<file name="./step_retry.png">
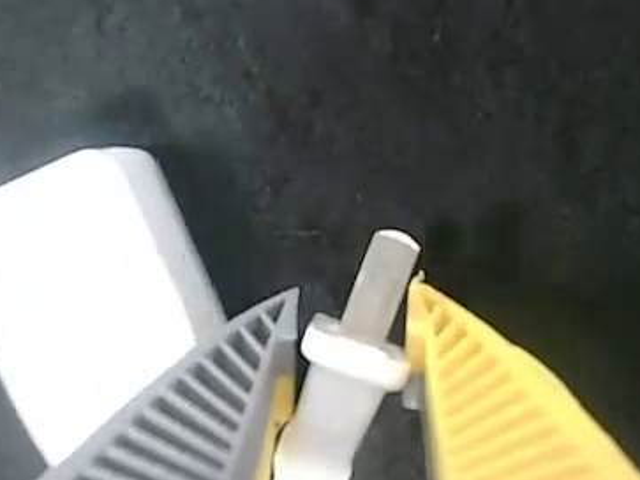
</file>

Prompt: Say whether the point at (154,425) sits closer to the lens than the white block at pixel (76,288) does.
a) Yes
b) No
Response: a) Yes

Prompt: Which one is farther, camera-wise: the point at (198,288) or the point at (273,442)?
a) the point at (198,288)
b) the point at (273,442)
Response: a) the point at (198,288)

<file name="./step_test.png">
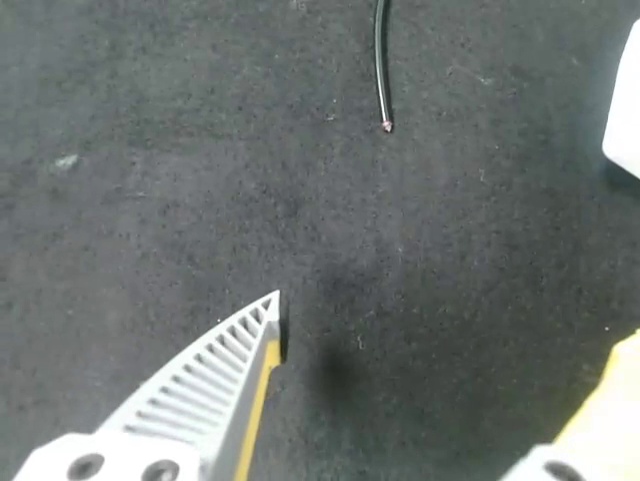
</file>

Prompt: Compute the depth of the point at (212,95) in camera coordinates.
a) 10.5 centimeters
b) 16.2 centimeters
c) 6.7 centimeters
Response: b) 16.2 centimeters

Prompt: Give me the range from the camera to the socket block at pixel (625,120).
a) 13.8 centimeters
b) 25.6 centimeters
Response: a) 13.8 centimeters

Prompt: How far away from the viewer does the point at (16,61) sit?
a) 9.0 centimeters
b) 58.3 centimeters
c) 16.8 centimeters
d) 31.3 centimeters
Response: c) 16.8 centimeters

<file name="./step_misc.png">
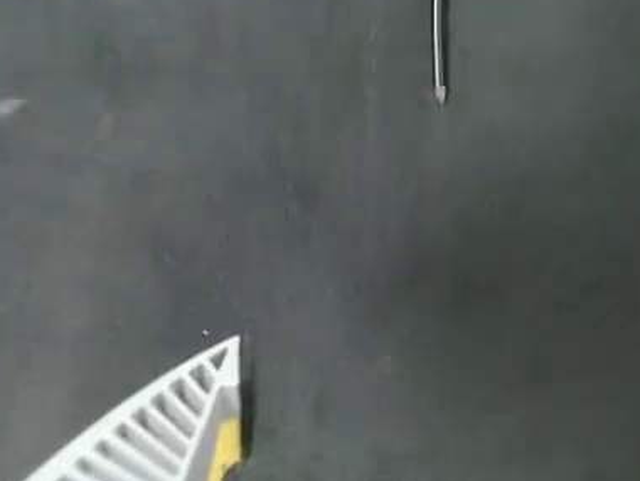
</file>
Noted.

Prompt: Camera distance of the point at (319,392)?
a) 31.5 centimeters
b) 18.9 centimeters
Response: b) 18.9 centimeters

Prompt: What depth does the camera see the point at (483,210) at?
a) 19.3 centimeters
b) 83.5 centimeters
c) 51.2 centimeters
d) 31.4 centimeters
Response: a) 19.3 centimeters

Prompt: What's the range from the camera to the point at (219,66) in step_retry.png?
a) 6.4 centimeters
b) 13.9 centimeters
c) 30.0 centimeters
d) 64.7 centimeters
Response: b) 13.9 centimeters

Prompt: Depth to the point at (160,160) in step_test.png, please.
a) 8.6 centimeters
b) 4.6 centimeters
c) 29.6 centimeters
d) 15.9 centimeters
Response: d) 15.9 centimeters

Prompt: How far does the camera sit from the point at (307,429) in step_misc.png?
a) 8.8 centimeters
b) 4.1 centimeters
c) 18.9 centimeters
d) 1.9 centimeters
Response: c) 18.9 centimeters

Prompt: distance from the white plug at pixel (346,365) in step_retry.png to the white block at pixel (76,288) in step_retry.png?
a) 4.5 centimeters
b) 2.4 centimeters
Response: a) 4.5 centimeters

